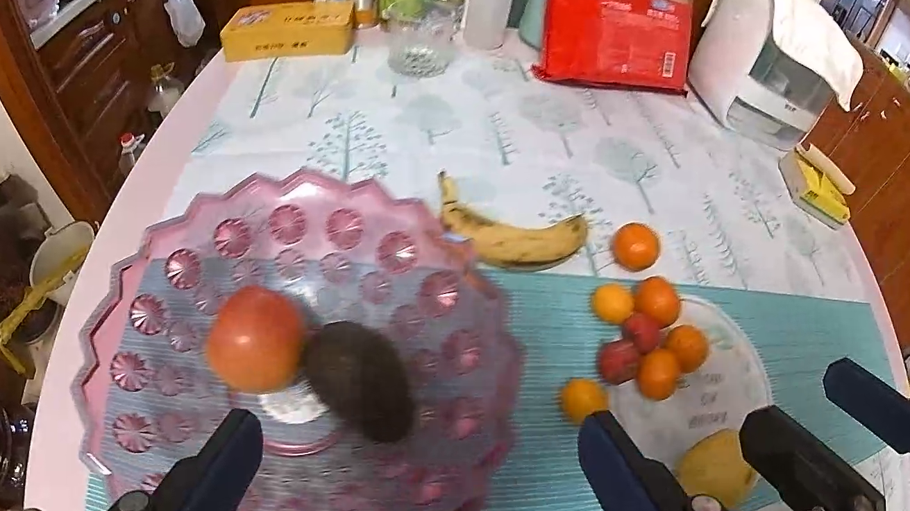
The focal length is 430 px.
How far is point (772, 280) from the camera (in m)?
0.39
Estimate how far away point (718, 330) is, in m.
0.34
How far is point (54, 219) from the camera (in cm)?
98.2
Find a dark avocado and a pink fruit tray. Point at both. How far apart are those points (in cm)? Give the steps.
Dark avocado: pixel (357, 373), depth ≈ 24.1 cm
Pink fruit tray: pixel (339, 510), depth ≈ 22.4 cm
Offset in the image plane ≈ 8.1 cm
Depth offset = 24.1 - 22.4 = 1.7 cm
Total distance = √(offset in the image plane² + depth offset²) = √(8.1² + 1.7²) = 8.3 cm
